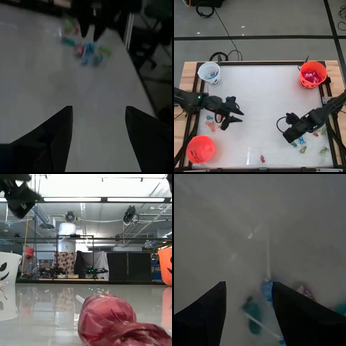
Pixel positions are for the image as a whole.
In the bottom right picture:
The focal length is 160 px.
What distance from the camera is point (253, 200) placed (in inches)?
7.30

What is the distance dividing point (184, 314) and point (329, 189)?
0.177 m

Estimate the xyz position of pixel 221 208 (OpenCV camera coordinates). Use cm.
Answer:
(-4.9, -6.6, 19.4)

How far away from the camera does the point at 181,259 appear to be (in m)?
0.217

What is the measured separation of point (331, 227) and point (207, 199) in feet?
0.496

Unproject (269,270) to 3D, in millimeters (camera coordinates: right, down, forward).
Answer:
(11, 13, 195)

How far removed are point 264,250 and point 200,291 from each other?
0.111 metres

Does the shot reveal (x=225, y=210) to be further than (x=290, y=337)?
Yes

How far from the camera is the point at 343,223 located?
0.173m

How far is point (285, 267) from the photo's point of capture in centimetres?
19.1

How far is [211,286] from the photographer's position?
213mm

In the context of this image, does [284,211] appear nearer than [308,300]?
No

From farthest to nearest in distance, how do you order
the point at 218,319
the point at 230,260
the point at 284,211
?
the point at 230,260 → the point at 284,211 → the point at 218,319

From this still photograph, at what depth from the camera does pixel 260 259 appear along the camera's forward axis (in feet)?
0.639

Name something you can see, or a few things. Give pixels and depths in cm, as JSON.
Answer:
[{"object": "blue lollipop", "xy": [267, 288], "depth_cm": 19.1}]

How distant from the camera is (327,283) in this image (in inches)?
7.28

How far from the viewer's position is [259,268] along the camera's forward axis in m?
0.197

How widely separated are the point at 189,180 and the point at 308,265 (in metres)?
0.185
